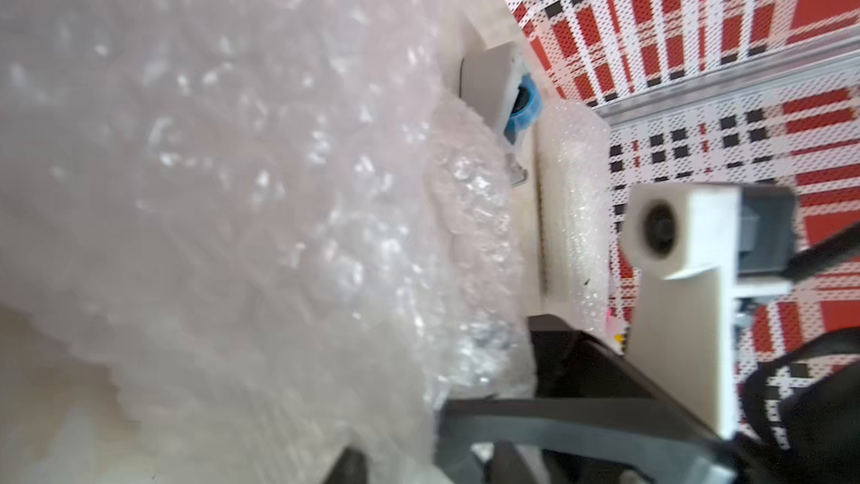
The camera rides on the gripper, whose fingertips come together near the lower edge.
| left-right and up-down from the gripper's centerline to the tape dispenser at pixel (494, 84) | 5.8 centimetres right / 6.7 centimetres up |
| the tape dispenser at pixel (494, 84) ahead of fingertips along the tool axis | 27.3 centimetres |
